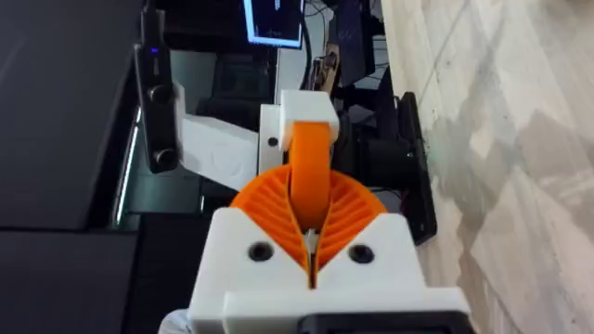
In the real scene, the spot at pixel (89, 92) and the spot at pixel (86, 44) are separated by 0.42 metres, point to point.
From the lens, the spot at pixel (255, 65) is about 3.74 metres away.
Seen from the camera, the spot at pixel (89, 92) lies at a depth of 2.42 metres.
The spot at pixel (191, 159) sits 0.33 metres from the camera.
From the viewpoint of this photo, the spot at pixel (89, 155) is 2.25 metres away.
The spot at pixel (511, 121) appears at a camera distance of 0.27 metres.
